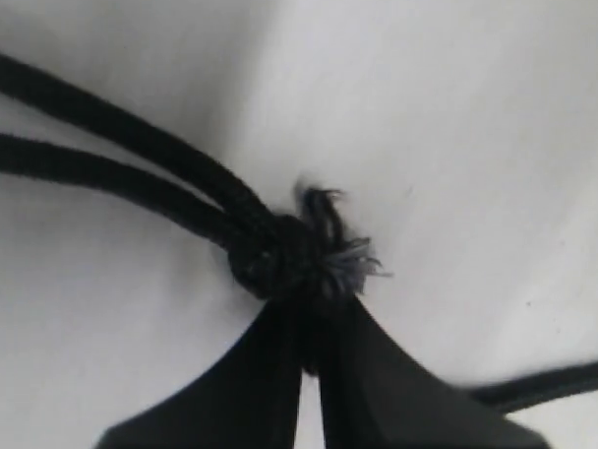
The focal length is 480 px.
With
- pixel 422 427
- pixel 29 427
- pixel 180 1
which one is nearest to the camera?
pixel 422 427

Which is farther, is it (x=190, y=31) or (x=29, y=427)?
(x=29, y=427)

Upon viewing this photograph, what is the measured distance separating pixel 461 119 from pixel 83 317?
9.4 centimetres

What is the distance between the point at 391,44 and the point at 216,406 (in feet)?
0.241

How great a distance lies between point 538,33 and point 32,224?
111mm

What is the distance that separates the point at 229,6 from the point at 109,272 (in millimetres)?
60

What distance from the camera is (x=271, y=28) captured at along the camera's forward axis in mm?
90

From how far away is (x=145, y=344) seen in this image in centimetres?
11.4

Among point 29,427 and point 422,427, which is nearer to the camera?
point 422,427

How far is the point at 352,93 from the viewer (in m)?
0.099

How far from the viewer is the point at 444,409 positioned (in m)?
0.064

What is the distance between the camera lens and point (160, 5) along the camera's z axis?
0.278ft

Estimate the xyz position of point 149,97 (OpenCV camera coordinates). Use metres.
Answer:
(-0.029, -0.024, 0.092)

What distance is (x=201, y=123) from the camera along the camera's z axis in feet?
0.314

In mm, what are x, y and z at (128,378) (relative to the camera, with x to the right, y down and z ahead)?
(-40, 36, 117)

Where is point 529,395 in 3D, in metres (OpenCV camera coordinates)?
(0.067, 0.050, 0.146)

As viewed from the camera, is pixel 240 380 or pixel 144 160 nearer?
pixel 240 380

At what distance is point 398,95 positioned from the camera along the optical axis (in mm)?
101

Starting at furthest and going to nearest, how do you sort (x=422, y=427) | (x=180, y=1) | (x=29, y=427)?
(x=29, y=427) → (x=180, y=1) → (x=422, y=427)

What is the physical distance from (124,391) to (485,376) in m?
0.097

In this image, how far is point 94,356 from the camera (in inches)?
4.43

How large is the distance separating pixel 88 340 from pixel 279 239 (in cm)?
4.9

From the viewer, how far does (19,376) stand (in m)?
0.110
